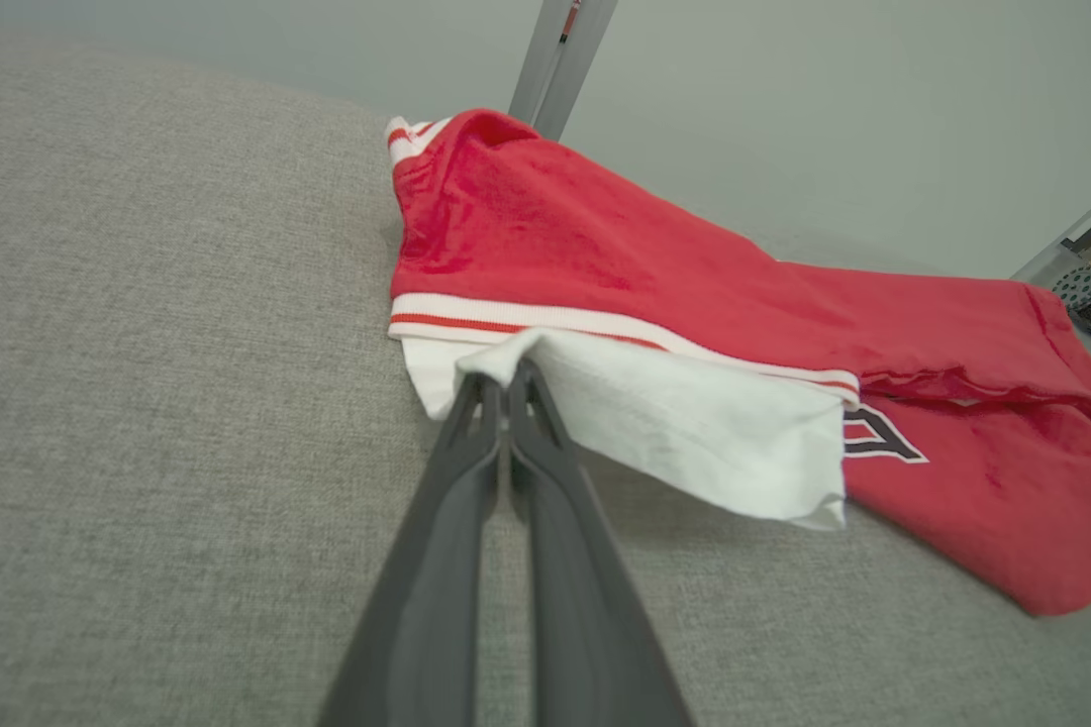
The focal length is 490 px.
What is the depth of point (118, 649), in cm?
9.7
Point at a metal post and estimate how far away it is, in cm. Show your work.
Pixel: (560, 60)
Edges: (528, 47), (588, 72)
Apparent span = √((588 − 528)² + (72 − 47)²) = 65 px
True span ≈ 7.8 cm
Depth = focal length × true span ÷ apparent span = 490 × 7.8 ÷ 65 = 58.8 cm
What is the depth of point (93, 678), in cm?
9.3
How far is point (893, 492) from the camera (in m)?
0.176
